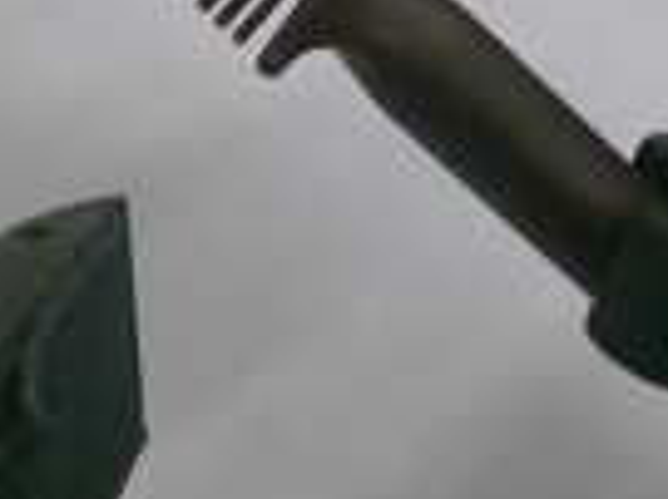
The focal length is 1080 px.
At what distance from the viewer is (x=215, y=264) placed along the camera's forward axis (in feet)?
0.748

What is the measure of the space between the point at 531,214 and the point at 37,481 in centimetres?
9.0

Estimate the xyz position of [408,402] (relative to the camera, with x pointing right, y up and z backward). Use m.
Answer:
(0.017, -0.034, -0.236)

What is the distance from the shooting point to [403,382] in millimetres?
238

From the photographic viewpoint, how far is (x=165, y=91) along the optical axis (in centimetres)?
24.4

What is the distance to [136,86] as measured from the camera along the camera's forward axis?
0.240 m

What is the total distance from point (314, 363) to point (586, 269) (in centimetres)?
8.9

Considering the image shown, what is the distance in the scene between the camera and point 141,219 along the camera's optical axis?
22.4cm

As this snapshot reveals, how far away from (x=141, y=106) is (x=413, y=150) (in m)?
0.072

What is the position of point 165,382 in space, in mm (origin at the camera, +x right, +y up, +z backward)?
(-32, -26, -209)

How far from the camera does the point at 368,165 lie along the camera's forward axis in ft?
0.867

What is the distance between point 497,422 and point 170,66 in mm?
111

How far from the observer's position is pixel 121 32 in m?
0.246

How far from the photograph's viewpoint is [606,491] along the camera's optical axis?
25.2 cm

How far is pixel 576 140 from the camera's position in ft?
0.491

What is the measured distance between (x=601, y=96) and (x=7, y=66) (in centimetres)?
17.8

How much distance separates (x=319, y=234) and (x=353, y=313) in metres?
0.020

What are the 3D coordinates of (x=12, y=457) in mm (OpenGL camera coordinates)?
(-22, -14, -74)
